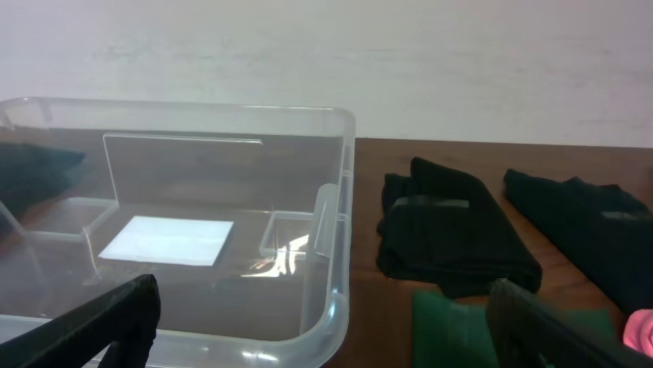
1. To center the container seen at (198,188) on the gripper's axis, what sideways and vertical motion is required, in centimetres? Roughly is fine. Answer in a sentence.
Go 15 cm to the left and 10 cm down.
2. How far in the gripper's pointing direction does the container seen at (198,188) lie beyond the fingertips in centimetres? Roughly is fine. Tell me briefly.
Estimated 28 cm.
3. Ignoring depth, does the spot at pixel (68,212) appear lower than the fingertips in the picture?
No.
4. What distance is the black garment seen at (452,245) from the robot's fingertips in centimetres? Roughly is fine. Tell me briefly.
approx 25 cm
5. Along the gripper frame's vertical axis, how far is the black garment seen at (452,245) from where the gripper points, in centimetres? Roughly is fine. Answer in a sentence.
Move the gripper 11 cm down.
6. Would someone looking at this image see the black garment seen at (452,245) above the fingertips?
Yes.
